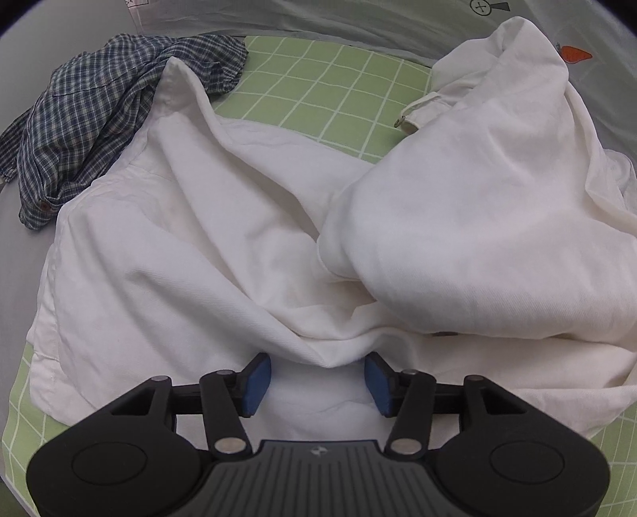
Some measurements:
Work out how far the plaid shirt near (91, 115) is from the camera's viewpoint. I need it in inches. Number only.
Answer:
7.0
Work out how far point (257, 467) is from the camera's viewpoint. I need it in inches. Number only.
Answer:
2.1
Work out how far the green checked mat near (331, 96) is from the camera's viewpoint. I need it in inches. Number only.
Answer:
10.2
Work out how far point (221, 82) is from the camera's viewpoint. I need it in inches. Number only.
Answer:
9.7
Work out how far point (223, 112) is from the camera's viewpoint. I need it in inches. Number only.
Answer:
9.8
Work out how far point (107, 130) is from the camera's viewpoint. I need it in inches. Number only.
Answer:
8.2
